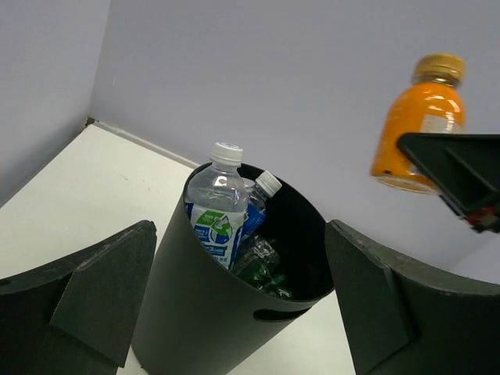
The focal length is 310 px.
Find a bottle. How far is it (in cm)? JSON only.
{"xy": [216, 198], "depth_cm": 29.5}
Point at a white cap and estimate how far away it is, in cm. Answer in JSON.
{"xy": [269, 183], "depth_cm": 38.3}
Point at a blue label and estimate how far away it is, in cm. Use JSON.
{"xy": [255, 218], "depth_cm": 38.4}
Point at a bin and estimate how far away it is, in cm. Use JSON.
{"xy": [204, 319], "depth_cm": 29.3}
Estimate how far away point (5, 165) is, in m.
0.48
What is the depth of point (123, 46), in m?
0.65
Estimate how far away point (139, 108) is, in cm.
72.9
